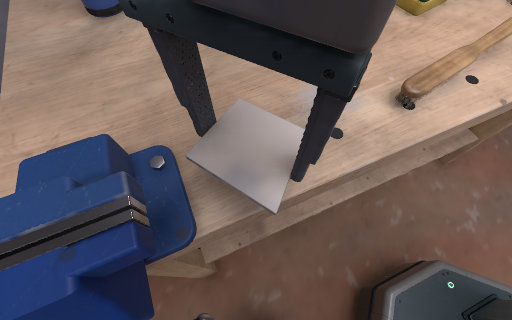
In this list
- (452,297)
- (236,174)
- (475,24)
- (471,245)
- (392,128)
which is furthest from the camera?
(471,245)

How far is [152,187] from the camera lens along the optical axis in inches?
10.31

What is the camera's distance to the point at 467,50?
330mm

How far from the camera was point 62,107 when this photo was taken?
0.335 m

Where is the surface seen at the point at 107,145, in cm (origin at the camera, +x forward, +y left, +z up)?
(22.3, 14.2, 1.4)

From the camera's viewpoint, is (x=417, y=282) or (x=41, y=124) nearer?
(x=41, y=124)

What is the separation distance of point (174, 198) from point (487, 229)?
1.483m

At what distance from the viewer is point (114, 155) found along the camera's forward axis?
227 mm

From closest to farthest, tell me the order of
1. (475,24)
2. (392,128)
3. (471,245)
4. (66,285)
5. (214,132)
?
1. (66,285)
2. (214,132)
3. (392,128)
4. (475,24)
5. (471,245)

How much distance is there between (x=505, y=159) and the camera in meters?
1.273

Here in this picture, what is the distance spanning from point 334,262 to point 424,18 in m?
0.946

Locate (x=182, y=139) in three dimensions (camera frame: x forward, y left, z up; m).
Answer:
(0.308, 0.097, 0.027)

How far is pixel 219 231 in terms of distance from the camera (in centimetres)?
26.3

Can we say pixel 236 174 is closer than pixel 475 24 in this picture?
Yes

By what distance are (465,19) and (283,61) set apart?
52.9cm

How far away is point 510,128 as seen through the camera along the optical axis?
136.7cm

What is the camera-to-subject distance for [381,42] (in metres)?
0.394

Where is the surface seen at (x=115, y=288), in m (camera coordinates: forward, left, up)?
(0.151, 0.091, -0.083)

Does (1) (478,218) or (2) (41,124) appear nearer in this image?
(2) (41,124)

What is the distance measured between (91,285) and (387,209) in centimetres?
127.3

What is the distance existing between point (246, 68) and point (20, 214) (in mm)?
316

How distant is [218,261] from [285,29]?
1.099m

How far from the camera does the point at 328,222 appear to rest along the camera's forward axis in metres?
1.124
